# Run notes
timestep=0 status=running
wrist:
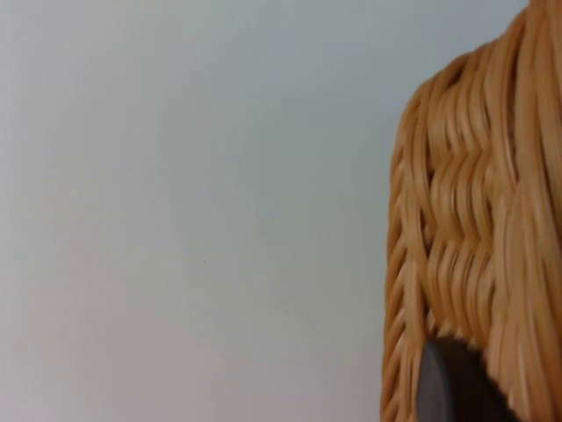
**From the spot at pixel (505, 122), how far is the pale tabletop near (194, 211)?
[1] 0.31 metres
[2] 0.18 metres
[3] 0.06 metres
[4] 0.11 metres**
2

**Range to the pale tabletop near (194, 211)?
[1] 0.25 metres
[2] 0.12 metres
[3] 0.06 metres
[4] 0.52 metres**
1

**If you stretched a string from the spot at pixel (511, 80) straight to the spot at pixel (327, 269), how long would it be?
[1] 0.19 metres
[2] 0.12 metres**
1

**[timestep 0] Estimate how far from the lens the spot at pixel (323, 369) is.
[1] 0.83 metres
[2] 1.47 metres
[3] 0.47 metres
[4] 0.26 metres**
4

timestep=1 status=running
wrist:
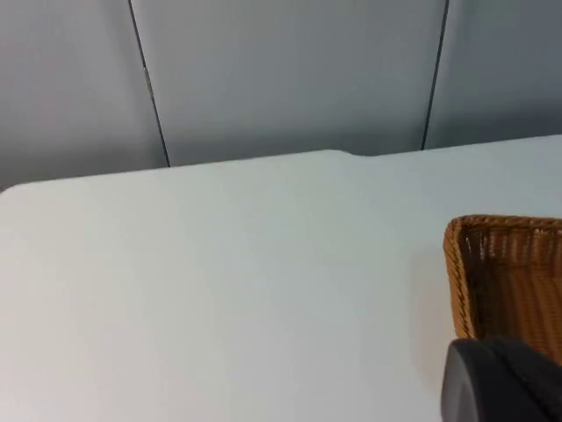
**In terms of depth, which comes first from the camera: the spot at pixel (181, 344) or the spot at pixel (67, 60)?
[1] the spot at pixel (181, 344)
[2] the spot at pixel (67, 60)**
1

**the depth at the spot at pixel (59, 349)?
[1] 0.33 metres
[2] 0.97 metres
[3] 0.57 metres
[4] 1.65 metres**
3

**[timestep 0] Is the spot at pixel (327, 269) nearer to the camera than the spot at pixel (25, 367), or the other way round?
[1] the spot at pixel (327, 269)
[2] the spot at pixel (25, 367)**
2

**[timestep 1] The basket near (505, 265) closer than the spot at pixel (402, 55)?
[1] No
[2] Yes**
2

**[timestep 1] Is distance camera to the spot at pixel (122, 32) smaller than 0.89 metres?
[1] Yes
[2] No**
1

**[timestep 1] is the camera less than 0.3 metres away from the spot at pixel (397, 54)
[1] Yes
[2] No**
2

